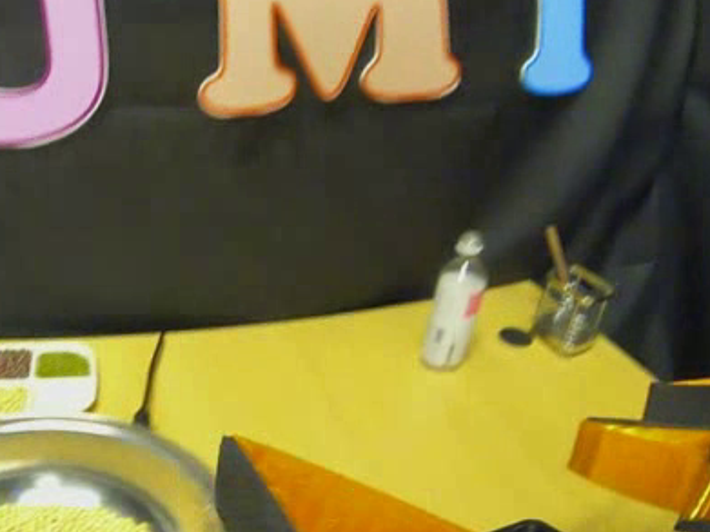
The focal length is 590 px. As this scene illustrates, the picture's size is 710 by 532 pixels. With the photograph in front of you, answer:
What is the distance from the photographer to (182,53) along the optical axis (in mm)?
584

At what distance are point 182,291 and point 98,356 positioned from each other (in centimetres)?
14.6

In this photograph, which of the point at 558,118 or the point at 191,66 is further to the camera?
the point at 558,118

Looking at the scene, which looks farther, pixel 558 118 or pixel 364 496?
pixel 558 118

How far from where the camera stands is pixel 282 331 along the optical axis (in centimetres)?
79.8

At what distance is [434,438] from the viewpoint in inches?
25.42

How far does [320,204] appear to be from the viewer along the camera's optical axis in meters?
0.75

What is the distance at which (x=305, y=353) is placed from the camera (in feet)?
2.49

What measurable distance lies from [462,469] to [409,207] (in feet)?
1.28

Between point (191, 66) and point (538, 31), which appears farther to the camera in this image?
point (538, 31)

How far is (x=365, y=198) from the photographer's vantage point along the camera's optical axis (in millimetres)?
771

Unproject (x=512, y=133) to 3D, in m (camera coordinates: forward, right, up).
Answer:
(0.811, 0.244, 0.196)

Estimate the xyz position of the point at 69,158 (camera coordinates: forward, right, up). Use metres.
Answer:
(0.591, -0.321, 0.139)

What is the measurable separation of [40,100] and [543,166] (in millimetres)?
715

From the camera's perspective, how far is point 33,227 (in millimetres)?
616

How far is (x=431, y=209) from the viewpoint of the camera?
81.9cm

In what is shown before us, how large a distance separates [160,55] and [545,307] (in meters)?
0.64

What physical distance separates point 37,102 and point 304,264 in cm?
41.8

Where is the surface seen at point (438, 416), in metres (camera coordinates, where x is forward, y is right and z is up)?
(0.681, 0.115, -0.198)

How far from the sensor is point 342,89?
26.74 inches

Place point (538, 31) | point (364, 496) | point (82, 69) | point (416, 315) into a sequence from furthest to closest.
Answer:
point (416, 315), point (538, 31), point (82, 69), point (364, 496)

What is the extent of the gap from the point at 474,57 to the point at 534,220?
29.7cm

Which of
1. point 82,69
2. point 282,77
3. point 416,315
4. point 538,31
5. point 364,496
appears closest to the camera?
point 364,496
